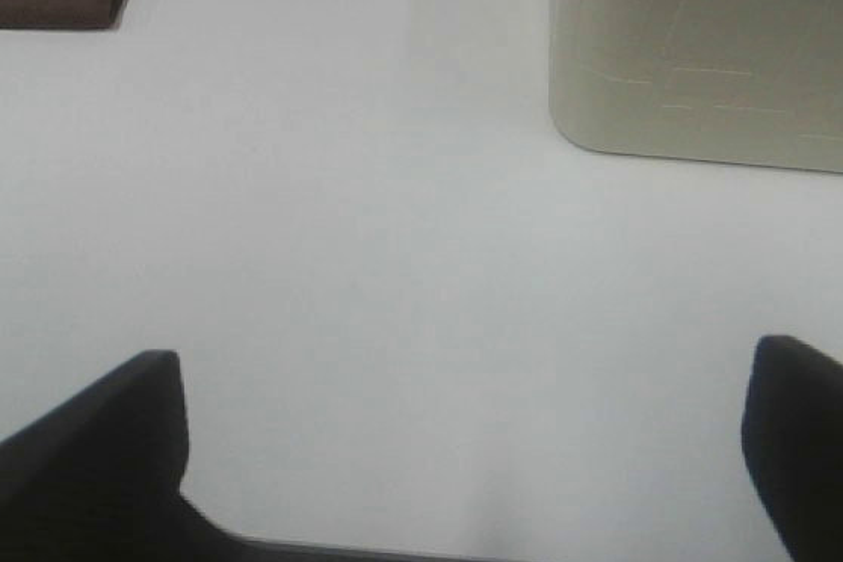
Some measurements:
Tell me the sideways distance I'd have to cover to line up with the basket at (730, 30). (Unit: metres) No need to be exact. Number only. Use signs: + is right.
0.12

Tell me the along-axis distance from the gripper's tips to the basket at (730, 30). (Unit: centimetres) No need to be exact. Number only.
23

